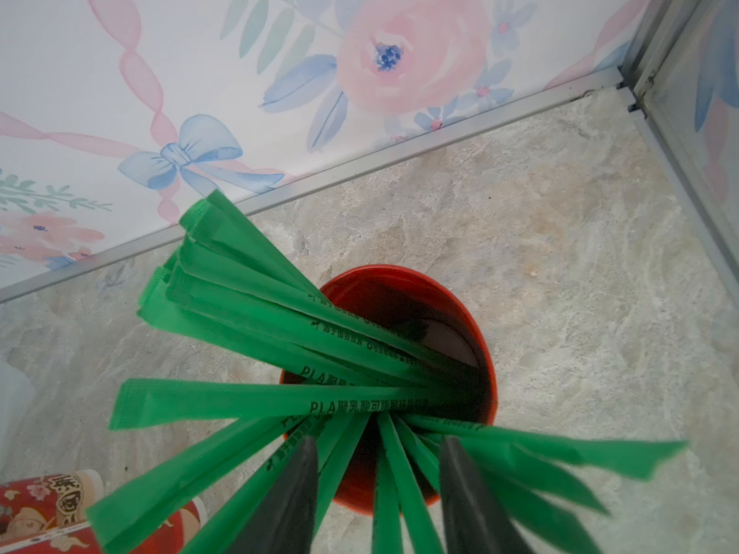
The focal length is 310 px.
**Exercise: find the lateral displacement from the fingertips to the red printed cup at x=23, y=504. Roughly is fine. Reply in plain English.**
Relative to the jaws, the side-to-side position of the red printed cup at x=23, y=504 is 335 millimeters to the left.

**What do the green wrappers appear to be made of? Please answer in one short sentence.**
The green wrappers appear to be made of thin plastic film.

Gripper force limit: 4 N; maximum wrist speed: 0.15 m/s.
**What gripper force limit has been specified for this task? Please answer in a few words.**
4 N

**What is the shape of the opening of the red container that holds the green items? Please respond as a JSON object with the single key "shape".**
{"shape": "round"}

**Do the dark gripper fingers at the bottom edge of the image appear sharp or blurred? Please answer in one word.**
Blurred

